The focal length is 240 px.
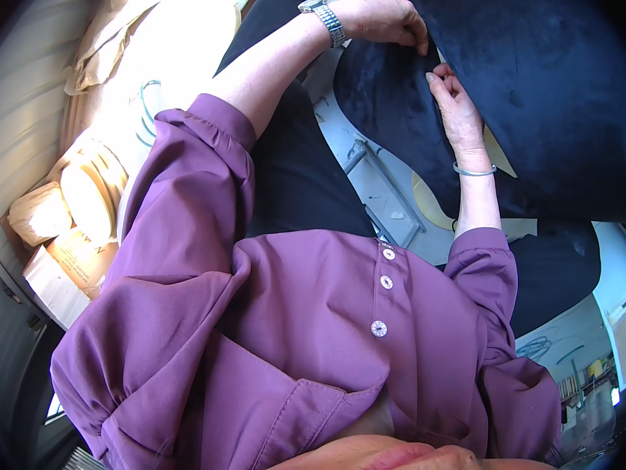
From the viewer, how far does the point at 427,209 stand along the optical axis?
0.696 m

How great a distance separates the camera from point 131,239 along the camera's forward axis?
0.443 ft

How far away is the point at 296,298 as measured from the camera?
18.7 centimetres

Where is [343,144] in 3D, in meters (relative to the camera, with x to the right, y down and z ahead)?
(0.084, -0.251, 0.632)

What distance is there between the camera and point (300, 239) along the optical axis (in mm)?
221

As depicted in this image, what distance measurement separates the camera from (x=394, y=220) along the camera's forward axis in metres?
0.747

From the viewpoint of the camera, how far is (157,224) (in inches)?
5.78

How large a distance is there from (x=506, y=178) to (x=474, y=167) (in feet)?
0.421

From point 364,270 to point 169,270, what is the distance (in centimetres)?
14.0

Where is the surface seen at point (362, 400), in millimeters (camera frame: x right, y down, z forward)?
(24, 81, 96)

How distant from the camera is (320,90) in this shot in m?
0.552

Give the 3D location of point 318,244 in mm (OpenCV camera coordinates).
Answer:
(5, 9, 211)

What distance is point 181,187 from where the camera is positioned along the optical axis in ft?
0.555

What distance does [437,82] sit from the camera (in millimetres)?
247
